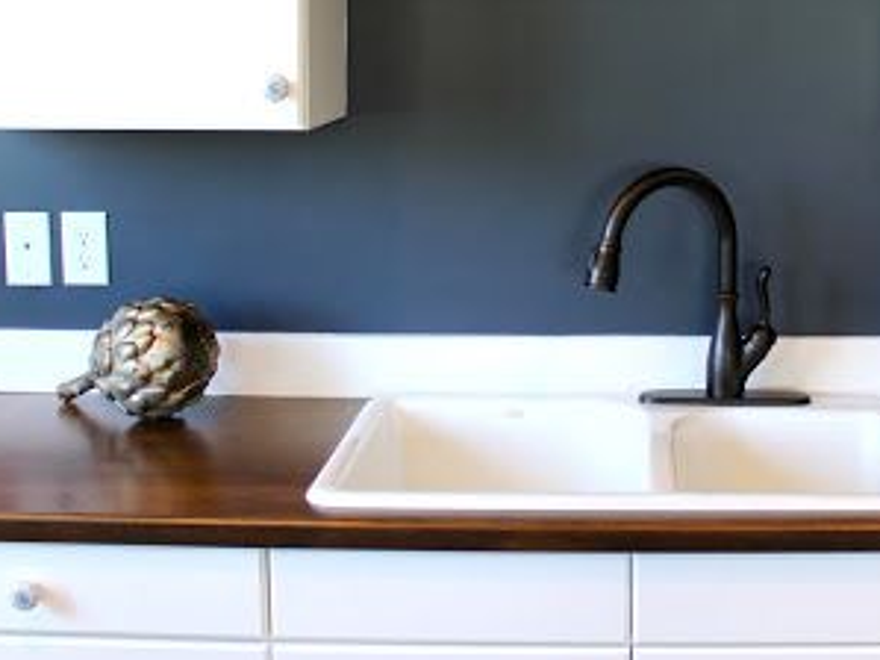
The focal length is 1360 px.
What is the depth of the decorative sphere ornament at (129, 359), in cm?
195.6
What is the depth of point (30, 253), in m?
2.15
